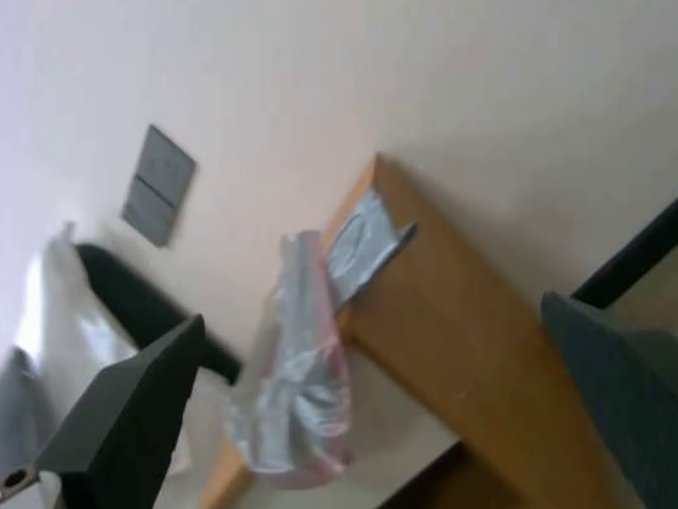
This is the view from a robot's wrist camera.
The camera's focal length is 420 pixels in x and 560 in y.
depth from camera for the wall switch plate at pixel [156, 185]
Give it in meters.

Its depth is about 0.755 meters.

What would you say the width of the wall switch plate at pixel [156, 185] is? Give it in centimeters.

Just about 10.4 centimeters.

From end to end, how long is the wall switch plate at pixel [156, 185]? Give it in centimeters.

It's about 17.1 centimeters long.

